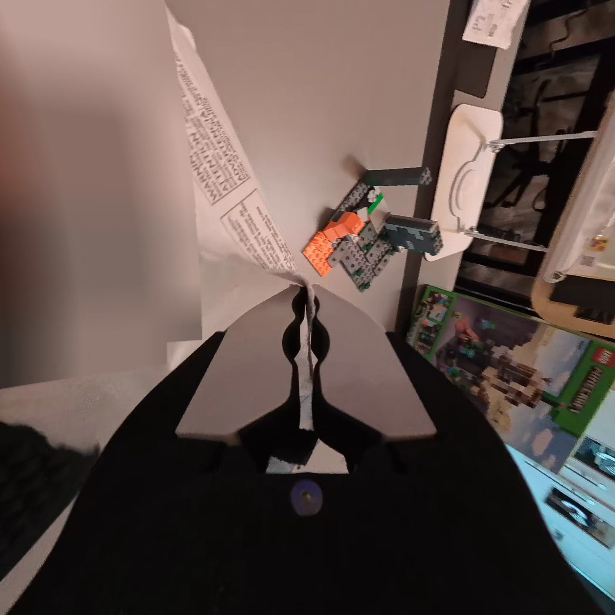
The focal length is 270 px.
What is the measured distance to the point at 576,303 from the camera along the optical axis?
375mm

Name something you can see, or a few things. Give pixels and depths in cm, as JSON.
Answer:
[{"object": "white table", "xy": [315, 86], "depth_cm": 24.6}, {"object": "paper bag", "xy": [224, 178], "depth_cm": 22.7}, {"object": "white lidded container", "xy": [463, 181], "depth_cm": 43.1}, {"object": "green lego box", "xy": [509, 368], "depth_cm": 41.9}]

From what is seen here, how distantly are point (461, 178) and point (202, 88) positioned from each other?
40.0 cm

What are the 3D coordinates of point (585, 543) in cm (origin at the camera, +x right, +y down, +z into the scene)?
(409.1, 347.2, 405.5)

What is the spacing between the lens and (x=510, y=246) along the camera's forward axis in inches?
90.89

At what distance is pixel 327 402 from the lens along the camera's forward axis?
7.1cm

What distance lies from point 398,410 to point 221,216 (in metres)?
0.221

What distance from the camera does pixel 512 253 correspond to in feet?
7.534

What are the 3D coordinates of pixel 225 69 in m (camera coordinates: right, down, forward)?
(-0.061, -0.177, 0.201)

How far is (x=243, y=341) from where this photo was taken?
0.300ft

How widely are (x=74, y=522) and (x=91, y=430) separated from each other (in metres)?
0.247

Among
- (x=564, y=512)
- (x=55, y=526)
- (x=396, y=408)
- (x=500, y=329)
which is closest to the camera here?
(x=396, y=408)

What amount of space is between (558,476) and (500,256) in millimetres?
4092

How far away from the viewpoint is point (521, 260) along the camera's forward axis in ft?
7.238

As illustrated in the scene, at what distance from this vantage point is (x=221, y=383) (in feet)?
0.251

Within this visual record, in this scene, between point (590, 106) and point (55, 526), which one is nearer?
point (55, 526)

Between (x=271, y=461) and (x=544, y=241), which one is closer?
(x=271, y=461)

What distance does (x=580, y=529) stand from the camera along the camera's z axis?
407.7 centimetres
